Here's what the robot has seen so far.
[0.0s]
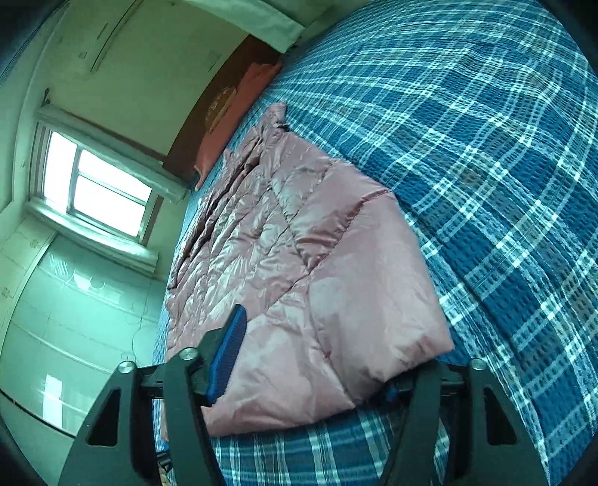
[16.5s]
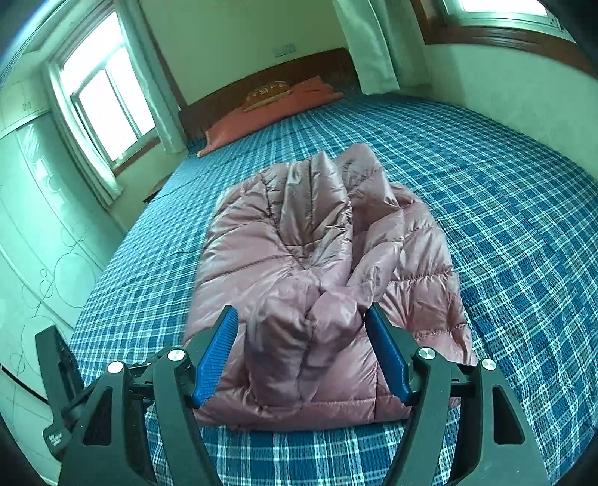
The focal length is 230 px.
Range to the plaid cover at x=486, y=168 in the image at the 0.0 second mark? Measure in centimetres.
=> Estimated at 10 centimeters.
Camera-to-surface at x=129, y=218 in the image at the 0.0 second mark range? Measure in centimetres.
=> 207 centimeters, roughly.
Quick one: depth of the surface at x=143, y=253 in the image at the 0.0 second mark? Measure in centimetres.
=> Looks like 213 centimeters.
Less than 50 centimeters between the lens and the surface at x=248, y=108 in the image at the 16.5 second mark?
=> no
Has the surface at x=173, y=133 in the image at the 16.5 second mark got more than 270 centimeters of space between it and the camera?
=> no
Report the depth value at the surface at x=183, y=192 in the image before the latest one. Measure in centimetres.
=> Estimated at 174 centimeters.
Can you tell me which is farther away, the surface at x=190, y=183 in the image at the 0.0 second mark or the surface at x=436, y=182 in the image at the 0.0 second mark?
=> My answer is the surface at x=190, y=183 in the image at the 0.0 second mark.
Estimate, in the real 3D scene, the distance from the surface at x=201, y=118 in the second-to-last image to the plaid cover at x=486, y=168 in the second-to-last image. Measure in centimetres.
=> Straight line: 200 centimeters.
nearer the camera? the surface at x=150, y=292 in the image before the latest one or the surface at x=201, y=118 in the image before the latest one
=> Should be the surface at x=201, y=118 in the image before the latest one.
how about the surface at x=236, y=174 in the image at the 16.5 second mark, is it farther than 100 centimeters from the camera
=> no
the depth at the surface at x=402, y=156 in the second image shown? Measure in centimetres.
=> Maybe 44 centimeters.
